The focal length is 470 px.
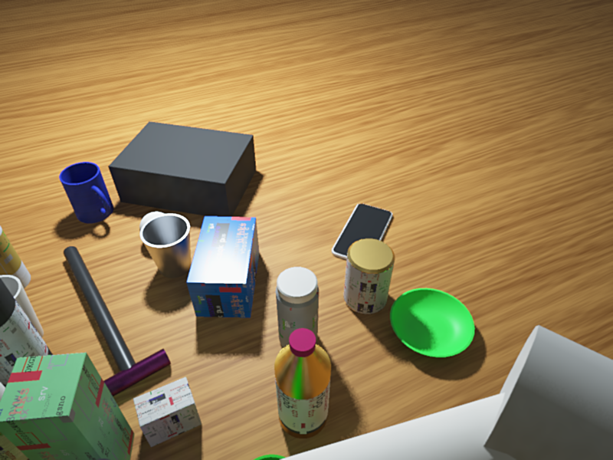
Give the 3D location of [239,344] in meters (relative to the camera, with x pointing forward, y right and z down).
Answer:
(0.735, -0.105, 0.180)

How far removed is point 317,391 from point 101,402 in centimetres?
24.4

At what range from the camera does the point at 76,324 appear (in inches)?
29.99

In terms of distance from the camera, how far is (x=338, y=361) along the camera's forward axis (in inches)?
28.11

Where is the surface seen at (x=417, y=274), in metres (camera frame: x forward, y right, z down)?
(0.840, 0.199, 0.080)

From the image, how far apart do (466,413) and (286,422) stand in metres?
0.451

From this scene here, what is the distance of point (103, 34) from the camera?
164.6 centimetres

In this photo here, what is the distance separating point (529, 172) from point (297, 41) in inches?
36.21

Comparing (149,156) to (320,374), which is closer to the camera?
(320,374)

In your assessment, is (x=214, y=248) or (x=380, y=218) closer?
(x=214, y=248)

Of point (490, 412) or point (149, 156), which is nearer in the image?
point (490, 412)

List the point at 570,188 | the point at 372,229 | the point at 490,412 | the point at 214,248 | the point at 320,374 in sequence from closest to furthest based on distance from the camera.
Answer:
the point at 490,412
the point at 320,374
the point at 214,248
the point at 372,229
the point at 570,188

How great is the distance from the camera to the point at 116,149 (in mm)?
1128

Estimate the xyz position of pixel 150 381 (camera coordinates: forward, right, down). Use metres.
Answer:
(0.690, -0.230, 0.223)

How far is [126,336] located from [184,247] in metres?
0.167

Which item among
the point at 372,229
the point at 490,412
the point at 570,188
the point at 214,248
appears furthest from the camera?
the point at 570,188

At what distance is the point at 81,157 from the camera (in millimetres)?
1103

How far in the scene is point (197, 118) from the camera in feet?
4.043

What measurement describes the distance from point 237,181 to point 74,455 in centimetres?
57.0

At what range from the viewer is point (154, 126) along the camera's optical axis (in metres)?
1.028

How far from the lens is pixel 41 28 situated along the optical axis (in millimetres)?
1682

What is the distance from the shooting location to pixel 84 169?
3.056 ft

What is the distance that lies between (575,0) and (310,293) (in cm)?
196.8
